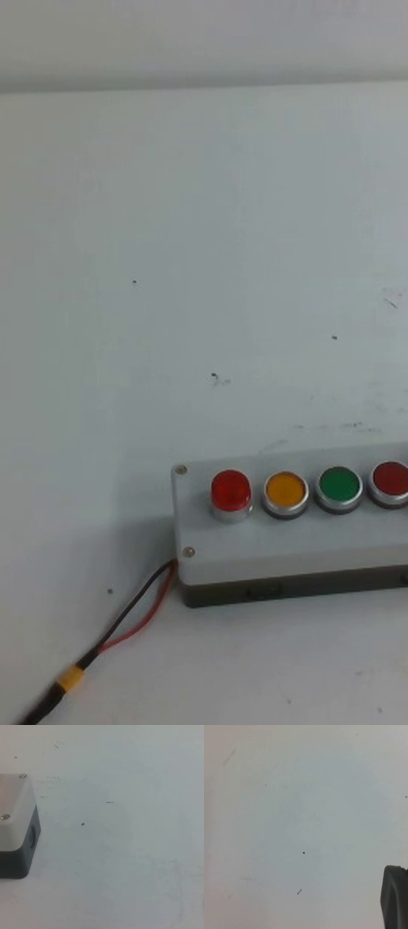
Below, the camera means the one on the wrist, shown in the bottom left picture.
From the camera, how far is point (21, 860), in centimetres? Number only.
28.2
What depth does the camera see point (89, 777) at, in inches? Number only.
16.6
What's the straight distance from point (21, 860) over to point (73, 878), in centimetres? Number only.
4.8
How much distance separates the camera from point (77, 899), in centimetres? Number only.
27.7
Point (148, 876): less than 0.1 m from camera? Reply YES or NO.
NO
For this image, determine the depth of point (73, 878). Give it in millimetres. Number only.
295
